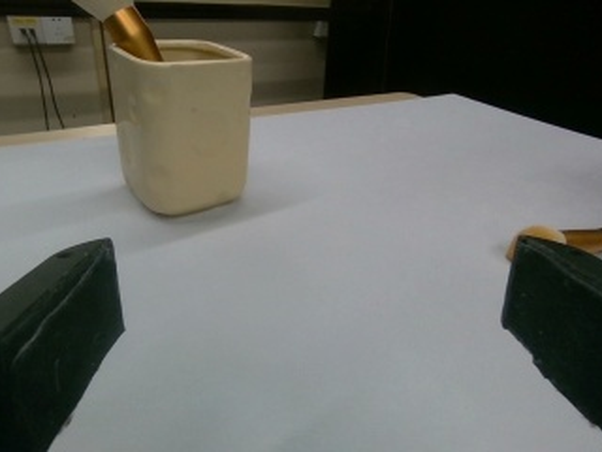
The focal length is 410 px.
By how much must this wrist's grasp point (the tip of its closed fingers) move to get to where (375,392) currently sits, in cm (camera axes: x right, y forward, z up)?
(3.2, 7.5, -6.9)

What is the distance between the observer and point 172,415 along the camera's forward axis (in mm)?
166

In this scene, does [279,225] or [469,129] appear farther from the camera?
[469,129]

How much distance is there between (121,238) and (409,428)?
204 millimetres

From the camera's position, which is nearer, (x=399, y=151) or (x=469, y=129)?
(x=399, y=151)

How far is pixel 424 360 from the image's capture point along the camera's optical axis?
20.9cm

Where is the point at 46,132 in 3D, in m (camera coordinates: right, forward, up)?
(-0.304, 0.463, 0.111)

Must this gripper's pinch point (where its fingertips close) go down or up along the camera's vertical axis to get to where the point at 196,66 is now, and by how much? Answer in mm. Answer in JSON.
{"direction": "up", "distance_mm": 105}

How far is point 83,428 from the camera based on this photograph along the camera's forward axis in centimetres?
15.5

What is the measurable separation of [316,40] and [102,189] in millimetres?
1739

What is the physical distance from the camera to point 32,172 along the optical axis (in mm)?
330

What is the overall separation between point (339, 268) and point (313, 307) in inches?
1.68

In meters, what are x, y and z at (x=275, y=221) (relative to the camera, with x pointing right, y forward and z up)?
(-0.020, 0.306, 0.004)

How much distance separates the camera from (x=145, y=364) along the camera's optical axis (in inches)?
7.28

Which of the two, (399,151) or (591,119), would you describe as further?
(591,119)

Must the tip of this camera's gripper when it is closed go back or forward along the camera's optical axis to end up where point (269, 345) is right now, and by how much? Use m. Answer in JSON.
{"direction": "forward", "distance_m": 0.090}

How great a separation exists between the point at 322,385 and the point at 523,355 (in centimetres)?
11.1

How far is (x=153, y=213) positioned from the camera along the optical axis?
295 mm

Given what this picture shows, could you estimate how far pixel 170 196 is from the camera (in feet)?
0.92

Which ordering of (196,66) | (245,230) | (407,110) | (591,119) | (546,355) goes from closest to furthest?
(546,355), (196,66), (245,230), (407,110), (591,119)

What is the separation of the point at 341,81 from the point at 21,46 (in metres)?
1.06

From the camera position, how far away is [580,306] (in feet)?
0.24

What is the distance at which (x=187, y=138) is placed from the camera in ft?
0.86

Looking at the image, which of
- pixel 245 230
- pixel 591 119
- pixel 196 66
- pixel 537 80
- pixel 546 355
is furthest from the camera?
pixel 537 80

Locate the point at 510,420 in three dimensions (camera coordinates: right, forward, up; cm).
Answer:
(9.2, 18.6, -8.6)

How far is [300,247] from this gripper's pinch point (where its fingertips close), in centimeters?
16.8
